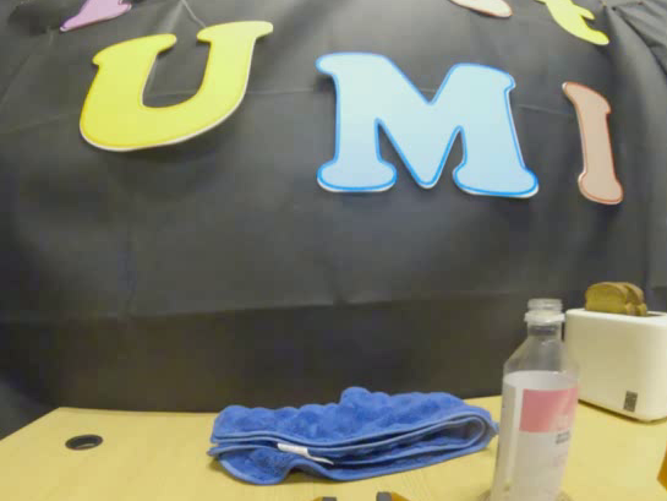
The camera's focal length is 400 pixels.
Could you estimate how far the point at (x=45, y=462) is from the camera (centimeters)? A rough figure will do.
33 cm
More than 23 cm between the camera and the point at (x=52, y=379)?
yes
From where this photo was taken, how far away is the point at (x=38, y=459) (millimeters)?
330 mm
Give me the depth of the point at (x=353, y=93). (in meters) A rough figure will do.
0.64 m
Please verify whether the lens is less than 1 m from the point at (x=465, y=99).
yes
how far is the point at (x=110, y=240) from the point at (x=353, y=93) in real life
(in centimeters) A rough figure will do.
48 cm
